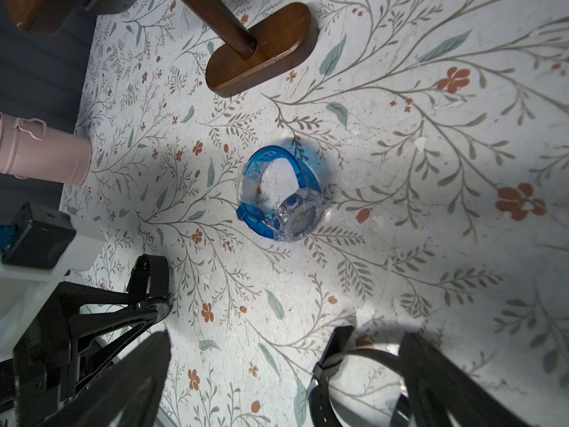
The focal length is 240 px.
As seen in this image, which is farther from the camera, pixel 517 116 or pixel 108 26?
pixel 108 26

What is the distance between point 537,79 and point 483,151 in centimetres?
4.0

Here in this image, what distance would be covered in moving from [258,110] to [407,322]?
205 millimetres

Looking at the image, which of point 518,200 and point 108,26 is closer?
point 518,200

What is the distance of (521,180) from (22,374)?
0.313 meters

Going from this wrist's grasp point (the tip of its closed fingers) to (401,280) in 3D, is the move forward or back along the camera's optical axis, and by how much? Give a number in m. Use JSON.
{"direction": "forward", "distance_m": 0.054}

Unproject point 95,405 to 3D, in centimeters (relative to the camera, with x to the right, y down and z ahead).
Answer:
(-4.8, 4.5, 6.2)

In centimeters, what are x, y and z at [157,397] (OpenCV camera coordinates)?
(-4.5, 6.1, 8.7)

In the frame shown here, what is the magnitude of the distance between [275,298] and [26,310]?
0.544 ft

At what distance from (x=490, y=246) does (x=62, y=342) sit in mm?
279

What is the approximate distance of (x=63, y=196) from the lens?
0.525m

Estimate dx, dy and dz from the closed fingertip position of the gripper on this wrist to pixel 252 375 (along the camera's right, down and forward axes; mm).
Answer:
(-29, 78, 108)

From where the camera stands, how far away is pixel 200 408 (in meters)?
0.233

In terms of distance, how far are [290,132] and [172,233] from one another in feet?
0.600

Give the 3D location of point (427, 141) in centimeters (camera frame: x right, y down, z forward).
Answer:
(9.0, -4.3, 14.9)

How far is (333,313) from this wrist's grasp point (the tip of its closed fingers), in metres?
0.084

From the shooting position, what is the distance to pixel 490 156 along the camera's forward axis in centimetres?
13.2

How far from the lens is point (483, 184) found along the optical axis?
13.2cm

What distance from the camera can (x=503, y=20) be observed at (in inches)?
5.27

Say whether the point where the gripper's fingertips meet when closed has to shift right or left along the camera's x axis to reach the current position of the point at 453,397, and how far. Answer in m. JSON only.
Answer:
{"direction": "right", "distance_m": 0.046}

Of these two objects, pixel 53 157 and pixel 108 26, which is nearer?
pixel 53 157

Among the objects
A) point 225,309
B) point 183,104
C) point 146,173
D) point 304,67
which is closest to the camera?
point 304,67

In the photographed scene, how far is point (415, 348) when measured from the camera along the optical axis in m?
0.085

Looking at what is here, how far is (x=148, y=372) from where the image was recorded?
0.269 feet

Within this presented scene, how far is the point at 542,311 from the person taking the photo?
0.115 meters

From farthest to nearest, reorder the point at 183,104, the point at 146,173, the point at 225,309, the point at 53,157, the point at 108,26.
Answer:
the point at 108,26 > the point at 53,157 > the point at 146,173 > the point at 183,104 > the point at 225,309

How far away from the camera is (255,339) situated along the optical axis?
20.6 centimetres
